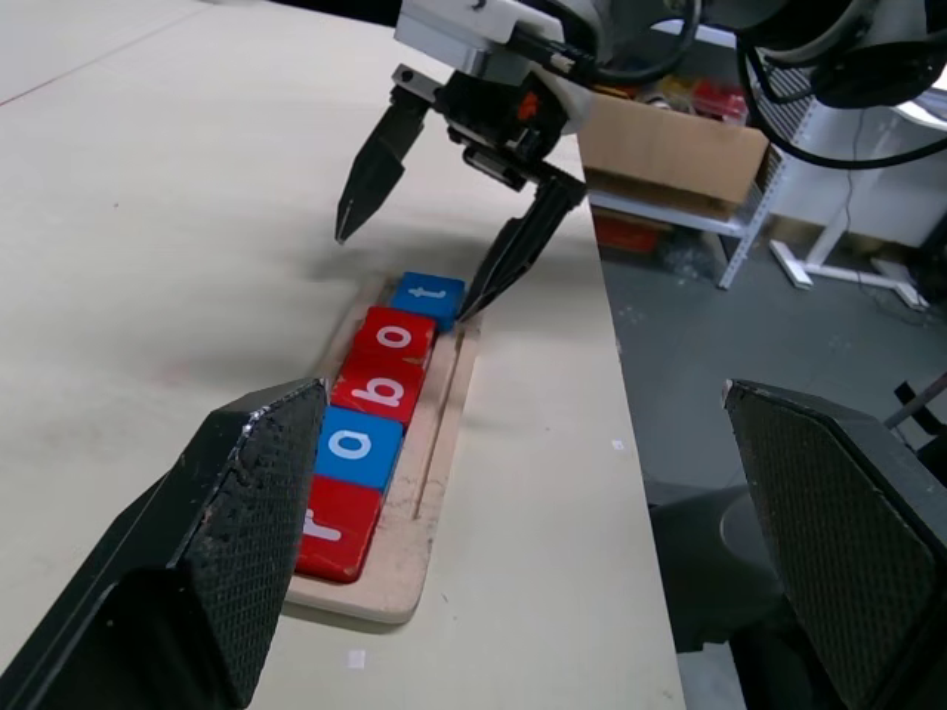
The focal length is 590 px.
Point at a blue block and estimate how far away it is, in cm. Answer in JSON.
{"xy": [360, 444], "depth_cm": 21.6}
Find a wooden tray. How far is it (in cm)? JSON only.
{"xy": [386, 592], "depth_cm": 18.5}
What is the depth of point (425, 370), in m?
0.26
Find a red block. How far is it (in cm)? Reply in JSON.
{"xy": [344, 511], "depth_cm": 19.5}
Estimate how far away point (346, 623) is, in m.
0.18
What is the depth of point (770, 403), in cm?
9.1
